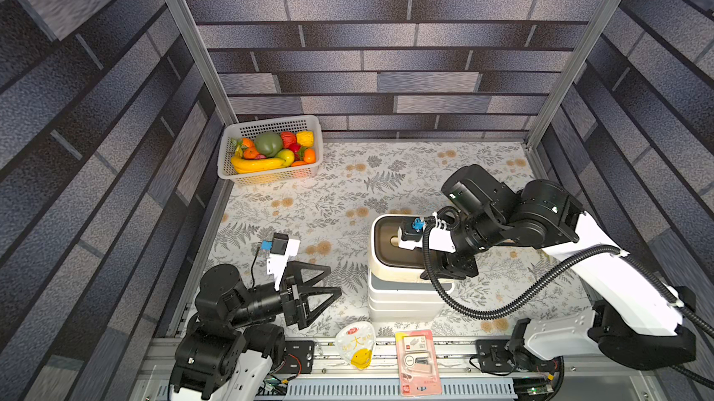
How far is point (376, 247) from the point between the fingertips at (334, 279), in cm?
10.5
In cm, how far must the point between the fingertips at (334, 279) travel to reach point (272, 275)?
11.8
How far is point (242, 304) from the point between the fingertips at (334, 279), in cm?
16.6
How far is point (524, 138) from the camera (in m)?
1.273
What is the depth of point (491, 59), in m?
1.016
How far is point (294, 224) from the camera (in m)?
0.999
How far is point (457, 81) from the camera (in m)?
1.077
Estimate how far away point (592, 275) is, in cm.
40.1
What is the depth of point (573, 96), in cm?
102.9
